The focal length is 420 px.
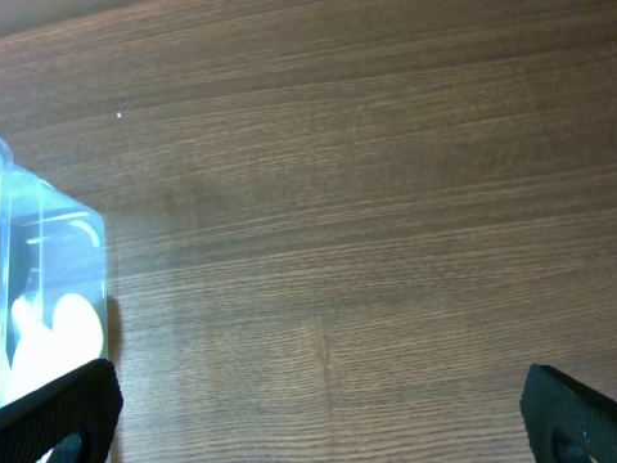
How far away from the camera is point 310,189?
11.17 inches

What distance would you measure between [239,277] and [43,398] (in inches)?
7.97

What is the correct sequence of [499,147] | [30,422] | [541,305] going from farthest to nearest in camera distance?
1. [499,147]
2. [541,305]
3. [30,422]

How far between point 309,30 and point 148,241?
19.6 centimetres

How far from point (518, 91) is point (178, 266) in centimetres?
26.1

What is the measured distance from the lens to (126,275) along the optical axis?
0.945ft

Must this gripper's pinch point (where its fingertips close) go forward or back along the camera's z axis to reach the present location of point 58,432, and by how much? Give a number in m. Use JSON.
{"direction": "back", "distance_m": 0.020}

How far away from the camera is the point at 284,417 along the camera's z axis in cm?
25.1

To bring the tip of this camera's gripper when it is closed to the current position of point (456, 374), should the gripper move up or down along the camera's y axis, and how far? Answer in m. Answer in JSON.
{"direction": "down", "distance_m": 0.050}

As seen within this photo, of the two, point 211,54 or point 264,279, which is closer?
point 264,279

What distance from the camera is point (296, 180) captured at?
11.29 inches

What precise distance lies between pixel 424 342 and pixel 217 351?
0.129 metres

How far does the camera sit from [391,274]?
26.2 centimetres

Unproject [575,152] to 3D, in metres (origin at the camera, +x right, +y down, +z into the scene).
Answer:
(0.173, -0.051, 0.264)

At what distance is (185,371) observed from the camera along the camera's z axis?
0.875 feet

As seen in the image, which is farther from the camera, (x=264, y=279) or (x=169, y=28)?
(x=169, y=28)

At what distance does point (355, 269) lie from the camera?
0.266 meters

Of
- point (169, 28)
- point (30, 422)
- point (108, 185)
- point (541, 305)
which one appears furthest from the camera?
point (169, 28)

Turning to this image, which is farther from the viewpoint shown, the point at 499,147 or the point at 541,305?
the point at 499,147

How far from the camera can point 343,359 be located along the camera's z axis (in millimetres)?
254

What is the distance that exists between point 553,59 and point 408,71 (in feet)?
0.326

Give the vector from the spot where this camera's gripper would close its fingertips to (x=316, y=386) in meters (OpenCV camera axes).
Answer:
(0.003, 0.059, 0.158)

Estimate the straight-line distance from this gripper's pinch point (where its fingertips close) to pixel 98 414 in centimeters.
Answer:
4.7

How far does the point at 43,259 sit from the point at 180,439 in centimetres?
15.9

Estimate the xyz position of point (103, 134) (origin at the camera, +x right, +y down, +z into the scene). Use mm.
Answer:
(-155, -74, 318)

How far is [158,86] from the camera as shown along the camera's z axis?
1.056ft

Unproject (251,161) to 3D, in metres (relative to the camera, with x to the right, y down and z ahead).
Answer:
(-0.040, -0.049, 0.295)
